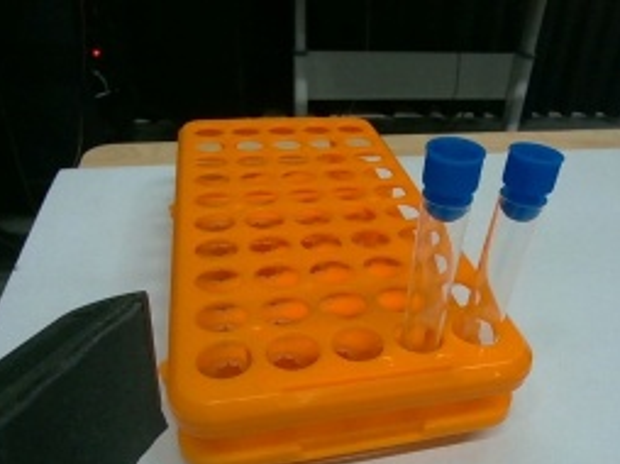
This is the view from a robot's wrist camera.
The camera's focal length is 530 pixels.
Q1. I'm trying to figure out the layout here. Is the test tube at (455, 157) on the left or the right of the orange rack at (299, 387) in the photo?
A1. Right.

Q2. Please say whether the orange rack at (299, 387) appears left or right of the blue cap at (528, 174) in the photo.
A2. Left.

Q3. Should the test tube go down or up in the frame in order to reach the orange rack at (299, 387)?
A3. Down.

Q4. Does the test tube measure more than 3 cm in width? Reply YES or NO.
A4. NO.

Q5. Within the camera frame, is the blue cap at (528, 174) situated up or down from the orange rack at (299, 387)?
A5. Up.

Q6. Would the blue cap at (528, 174) be narrow enough to fit between fingers spread 3 cm apart? Reply YES or NO.
A6. YES.

